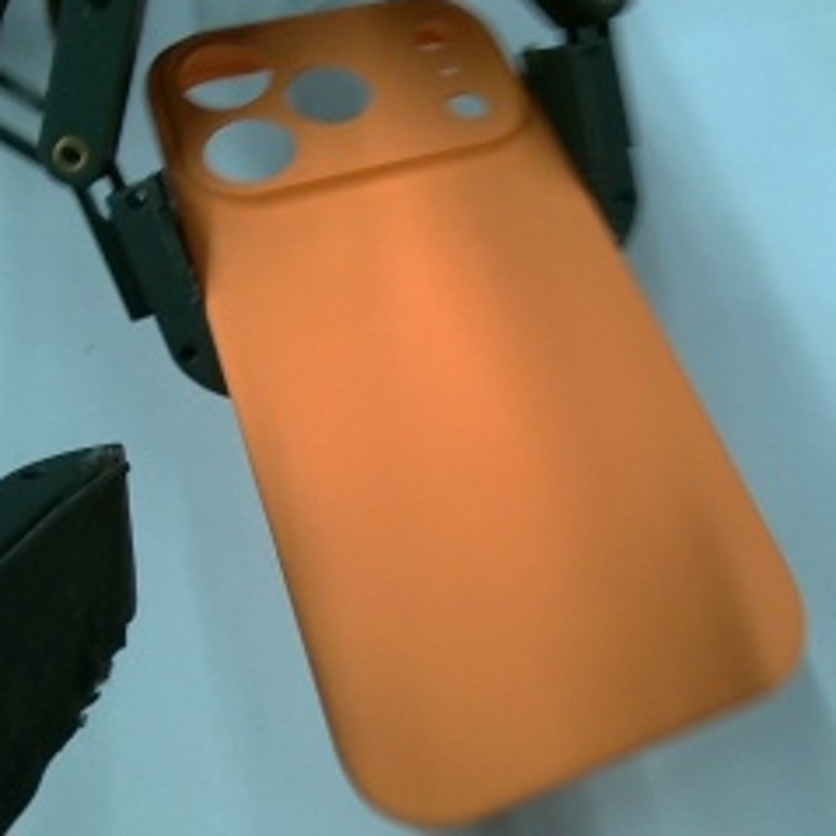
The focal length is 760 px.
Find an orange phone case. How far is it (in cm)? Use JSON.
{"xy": [547, 606], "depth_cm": 11.1}
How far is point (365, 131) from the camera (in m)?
0.148
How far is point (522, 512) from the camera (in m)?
0.117
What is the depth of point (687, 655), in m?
0.109
